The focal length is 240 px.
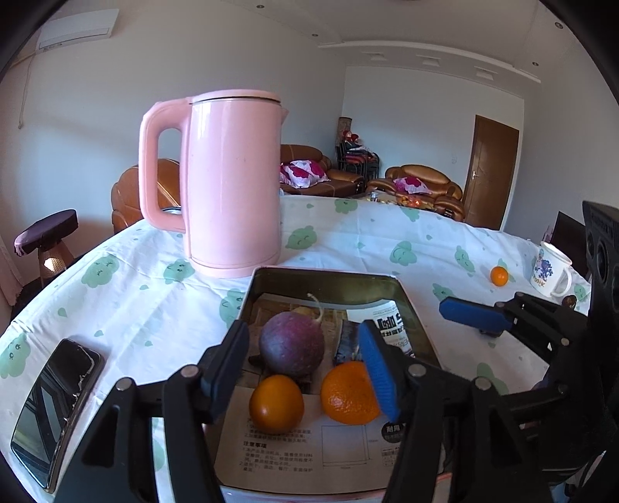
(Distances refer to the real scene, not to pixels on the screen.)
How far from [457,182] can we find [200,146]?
14.556 ft

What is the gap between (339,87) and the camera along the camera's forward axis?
365.2 centimetres

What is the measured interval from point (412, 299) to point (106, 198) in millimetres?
2377

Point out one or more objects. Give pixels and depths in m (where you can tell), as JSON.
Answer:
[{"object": "white mug", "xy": [551, 269]}, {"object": "small orange", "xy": [499, 276], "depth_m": 0.316}, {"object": "tall pink kettle", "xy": [228, 182], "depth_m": 0.250}, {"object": "purple round fruit", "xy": [291, 344], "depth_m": 0.154}, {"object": "phone", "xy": [54, 406]}, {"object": "rectangular metal tin", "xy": [267, 277], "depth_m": 0.241}]

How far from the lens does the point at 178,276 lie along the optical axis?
278 mm

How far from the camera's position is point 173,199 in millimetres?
987

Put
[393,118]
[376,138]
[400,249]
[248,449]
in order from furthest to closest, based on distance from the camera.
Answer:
[376,138]
[393,118]
[400,249]
[248,449]

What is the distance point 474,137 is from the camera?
2.865m

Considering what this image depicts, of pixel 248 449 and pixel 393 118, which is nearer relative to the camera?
pixel 248 449

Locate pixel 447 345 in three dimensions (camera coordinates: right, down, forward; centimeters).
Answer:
(15.3, 8.6, 20.7)

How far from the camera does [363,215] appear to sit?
41.8cm

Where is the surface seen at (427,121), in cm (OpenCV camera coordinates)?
(223.1, -256.4, 322.3)

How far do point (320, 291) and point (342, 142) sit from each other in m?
4.298

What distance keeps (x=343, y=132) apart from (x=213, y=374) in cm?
465.7

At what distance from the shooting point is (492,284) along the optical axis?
12.64 inches

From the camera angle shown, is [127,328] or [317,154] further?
[317,154]

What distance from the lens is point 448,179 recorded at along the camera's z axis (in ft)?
10.419

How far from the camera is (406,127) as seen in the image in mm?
3488
